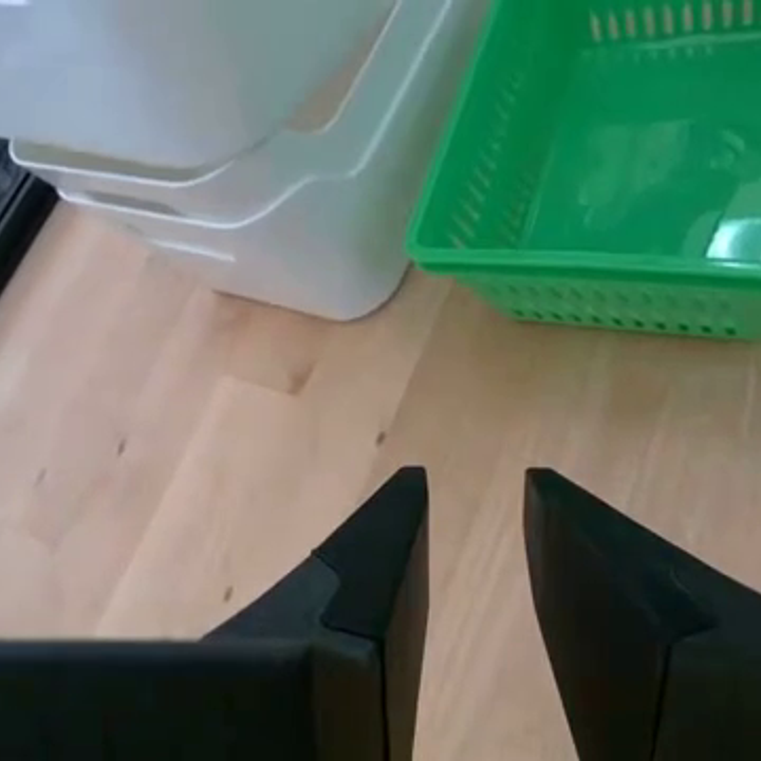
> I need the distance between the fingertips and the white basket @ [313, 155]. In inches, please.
6.6 inches
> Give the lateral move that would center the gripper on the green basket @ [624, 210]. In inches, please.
right 2.8 inches
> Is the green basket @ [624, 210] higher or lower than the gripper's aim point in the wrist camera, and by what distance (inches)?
up 1.2 inches
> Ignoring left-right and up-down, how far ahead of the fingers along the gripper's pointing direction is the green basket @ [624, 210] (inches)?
7.0 inches
